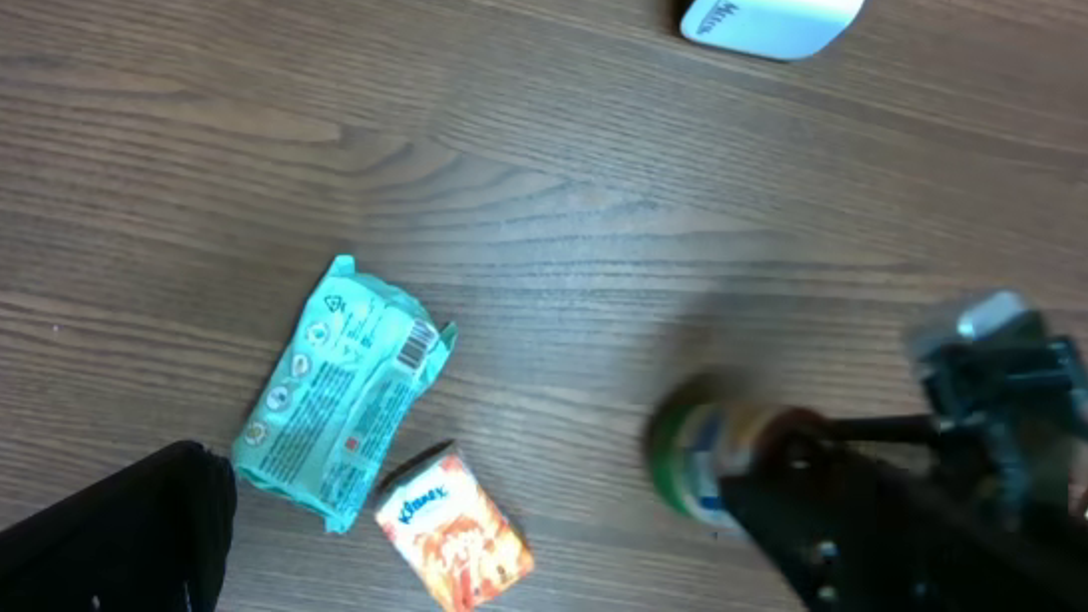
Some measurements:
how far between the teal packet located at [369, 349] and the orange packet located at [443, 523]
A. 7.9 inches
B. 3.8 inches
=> B
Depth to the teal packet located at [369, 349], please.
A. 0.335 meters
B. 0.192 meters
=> A
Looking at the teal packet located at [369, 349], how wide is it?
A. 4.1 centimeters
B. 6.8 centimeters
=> B
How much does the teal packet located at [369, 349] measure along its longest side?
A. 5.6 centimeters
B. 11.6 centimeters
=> B
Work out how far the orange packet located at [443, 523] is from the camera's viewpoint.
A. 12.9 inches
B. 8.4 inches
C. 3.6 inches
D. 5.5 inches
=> A
